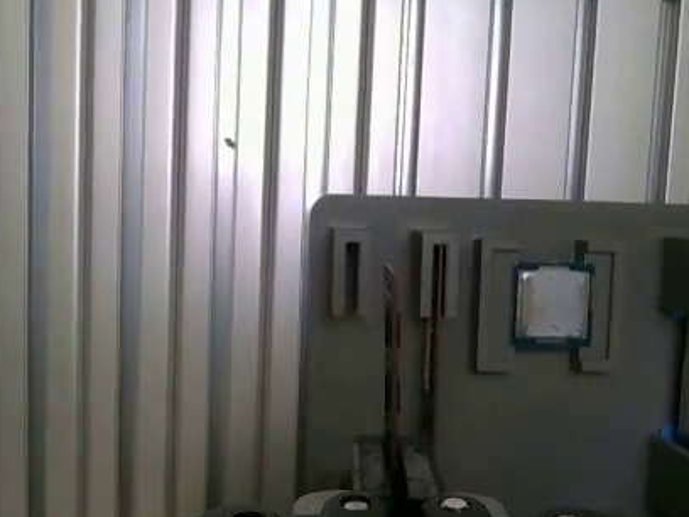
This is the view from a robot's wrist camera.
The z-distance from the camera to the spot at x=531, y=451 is 30 centimeters.
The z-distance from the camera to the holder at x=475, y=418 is 30 centimeters.
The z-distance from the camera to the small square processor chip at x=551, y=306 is 29 centimeters.
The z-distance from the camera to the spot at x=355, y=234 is 27 centimeters.
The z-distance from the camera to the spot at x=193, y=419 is 30 centimeters.
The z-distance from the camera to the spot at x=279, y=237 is 30 centimeters.
